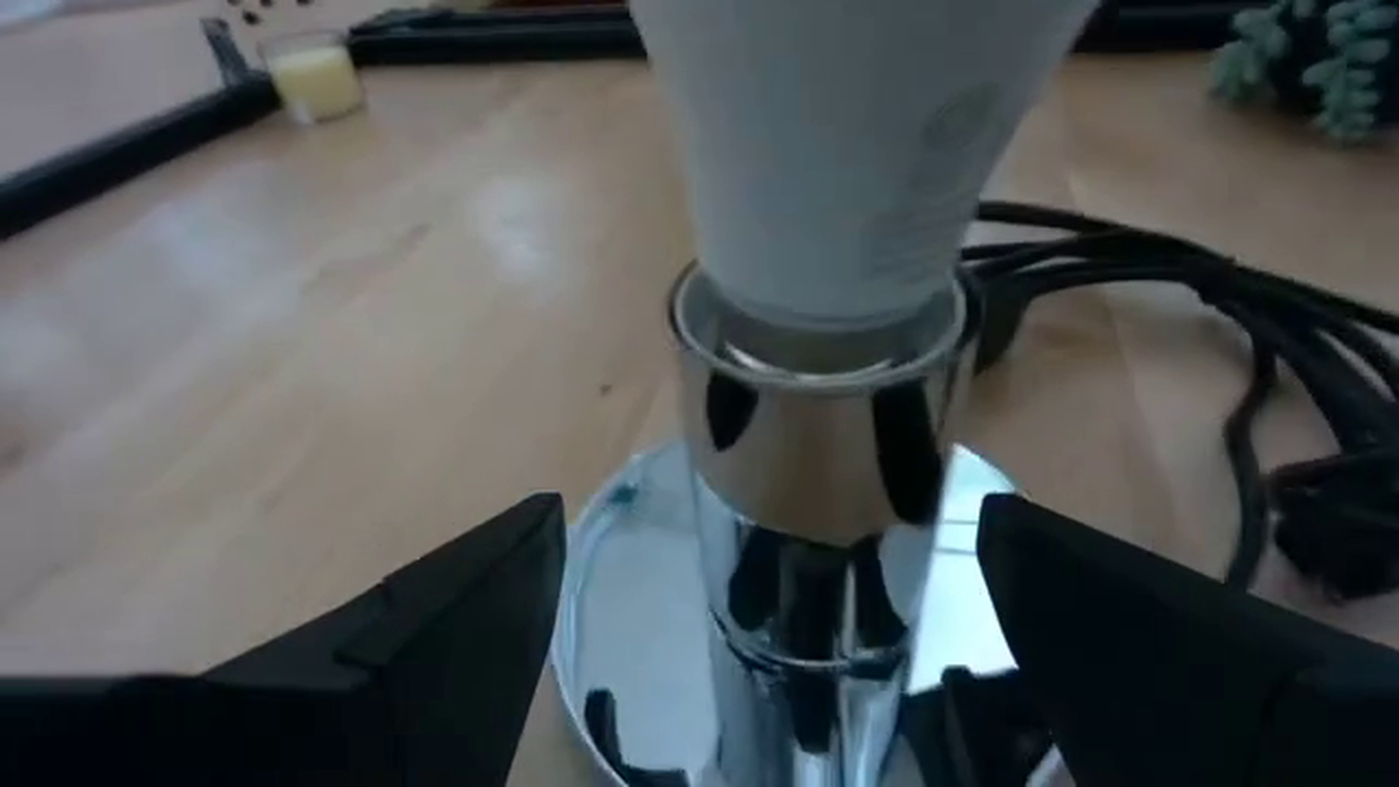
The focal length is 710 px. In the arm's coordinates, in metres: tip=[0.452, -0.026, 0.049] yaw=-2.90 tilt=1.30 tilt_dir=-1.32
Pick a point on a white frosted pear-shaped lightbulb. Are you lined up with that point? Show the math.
White frosted pear-shaped lightbulb: at (853, 99)
Where the gripper would land, going straight down: (767, 632)
Error right in the image ≈ 0.005 m
Error up in the image ≈ -0.017 m, after correcting for the viewing angle (in raw pixels, the point is above the landing spot)
Image right, in the arm's axes = (cos(yaw), sin(yaw)) = (cos(-2.90), sin(-2.90)) = (-0.971, -0.239)
Image up, in the arm's axes = (-sin(yaw), cos(yaw)) = (0.239, -0.971)
Move = error right · image right + error up · image up = 0.005 · (-0.971, -0.239) + (-0.017) · (0.239, -0.971) = (-0.009, 0.015) m
New position = tip + move = (0.452, -0.026) + (-0.009, 0.015) = (0.443, -0.011) m
Length of the move = √((-0.009)² + 0.015²) = 0.017 m
Lined up (within 0.02 m)? 0.017 < 0.02, so yes
